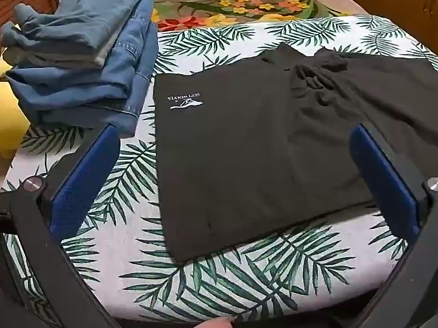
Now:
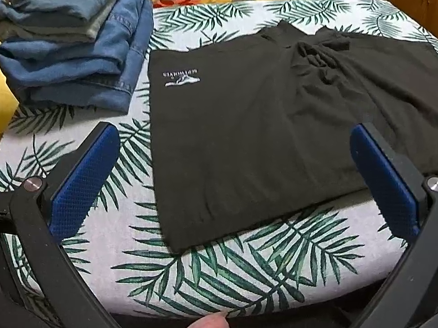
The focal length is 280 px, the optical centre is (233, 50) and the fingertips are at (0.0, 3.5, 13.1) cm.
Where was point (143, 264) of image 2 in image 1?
[148, 273]
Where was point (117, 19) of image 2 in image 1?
[123, 46]
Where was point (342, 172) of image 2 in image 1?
[337, 190]
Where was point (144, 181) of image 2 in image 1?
[150, 198]
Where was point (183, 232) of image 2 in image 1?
[185, 245]
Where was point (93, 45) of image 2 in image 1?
[100, 72]
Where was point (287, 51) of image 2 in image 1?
[287, 74]
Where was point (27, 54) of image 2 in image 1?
[39, 80]
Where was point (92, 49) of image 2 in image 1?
[100, 75]
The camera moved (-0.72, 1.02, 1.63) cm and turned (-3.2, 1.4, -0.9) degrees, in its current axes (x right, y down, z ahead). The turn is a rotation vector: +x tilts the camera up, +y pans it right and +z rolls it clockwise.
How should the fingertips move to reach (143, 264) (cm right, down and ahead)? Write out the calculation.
In image 1: (148, 273)
Lens distortion: too large to triangulate
Estimated depth ~ 14.0 cm
Right of the camera ~ -6.1 cm
Down from the camera ~ 14.4 cm
Offset = (right, down, depth) - fingertips = (-6.1, 14.4, 14.0) - (0.0, 3.5, 13.1) = (-6.1, 10.9, 0.9) cm
Between the fingers? no
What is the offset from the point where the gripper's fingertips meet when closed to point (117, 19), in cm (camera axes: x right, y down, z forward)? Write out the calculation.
In image 1: (123, 46)
Lens distortion: small
Corrected for the turn = (123, 46) rotated by (3.2, -1.4, 0.9) degrees = (115, 28)
Shift in y = 28 - 19 = 9 px, too small to triangulate
Estimated depth ~ 29.0 cm
Right of the camera ~ -12.9 cm
Down from the camera ~ -3.4 cm
Offset = (right, down, depth) - fingertips = (-12.9, -3.4, 29.0) - (0.0, 3.5, 13.1) = (-12.9, -6.9, 15.9) cm
Between the fingers? no
